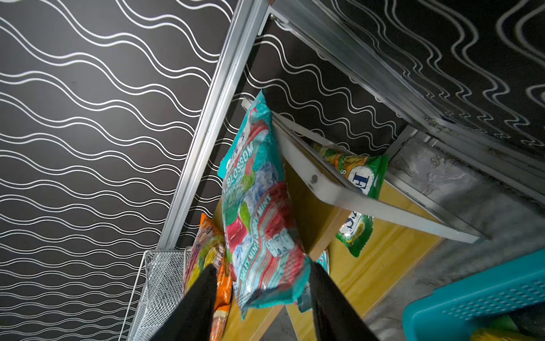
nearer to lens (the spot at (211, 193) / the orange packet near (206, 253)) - The orange packet near (206, 253)
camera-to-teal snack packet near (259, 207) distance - 5.2 inches
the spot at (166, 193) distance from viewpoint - 14.5 inches
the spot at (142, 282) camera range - 19.9 inches
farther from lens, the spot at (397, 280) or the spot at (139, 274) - The spot at (139, 274)
